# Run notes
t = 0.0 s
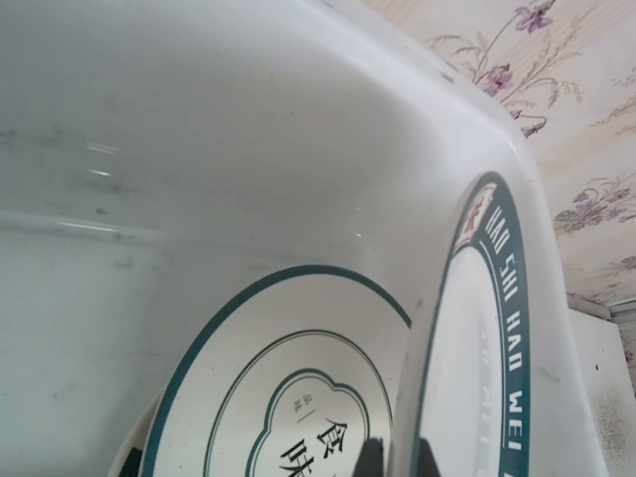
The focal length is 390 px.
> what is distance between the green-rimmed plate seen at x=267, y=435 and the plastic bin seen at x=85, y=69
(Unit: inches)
Around 6.7 in.
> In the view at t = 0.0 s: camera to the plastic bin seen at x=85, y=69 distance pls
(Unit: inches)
About 7.0 in.
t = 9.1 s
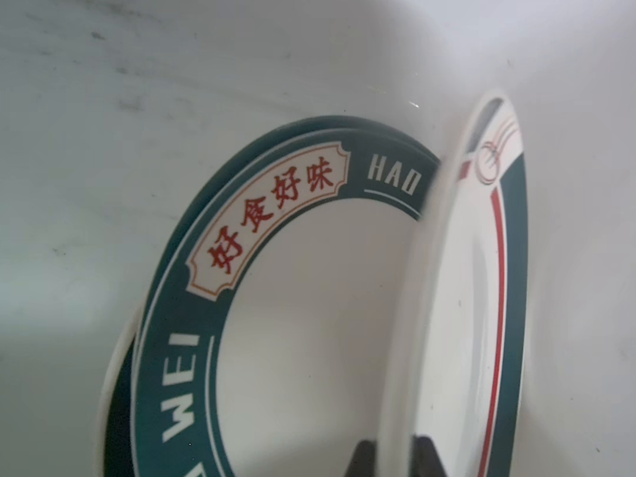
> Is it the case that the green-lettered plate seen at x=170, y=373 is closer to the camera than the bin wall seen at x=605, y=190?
Yes.
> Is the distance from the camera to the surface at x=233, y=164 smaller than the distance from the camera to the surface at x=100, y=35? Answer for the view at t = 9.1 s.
Yes.
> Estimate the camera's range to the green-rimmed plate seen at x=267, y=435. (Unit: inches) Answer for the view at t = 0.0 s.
Around 8.2 in.
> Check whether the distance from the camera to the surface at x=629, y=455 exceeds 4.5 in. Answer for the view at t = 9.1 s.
Yes.
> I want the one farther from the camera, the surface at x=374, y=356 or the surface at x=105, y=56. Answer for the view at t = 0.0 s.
The surface at x=374, y=356 is farther.
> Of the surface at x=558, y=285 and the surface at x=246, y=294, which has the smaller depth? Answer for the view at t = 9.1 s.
Pretty sure it's the surface at x=246, y=294.
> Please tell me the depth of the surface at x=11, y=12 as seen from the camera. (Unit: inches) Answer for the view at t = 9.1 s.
Maybe 6.7 in.
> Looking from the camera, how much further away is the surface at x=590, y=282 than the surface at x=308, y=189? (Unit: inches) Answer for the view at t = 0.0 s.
About 12.0 in further away.
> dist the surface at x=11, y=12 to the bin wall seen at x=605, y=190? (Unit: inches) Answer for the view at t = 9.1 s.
approx 9.9 in
